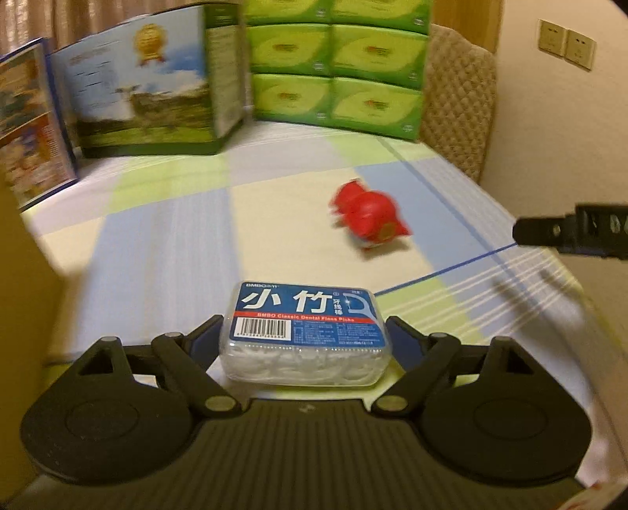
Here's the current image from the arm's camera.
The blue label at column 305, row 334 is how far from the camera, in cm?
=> 12.7 cm.
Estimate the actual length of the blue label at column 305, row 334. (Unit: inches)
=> 2.8 in.
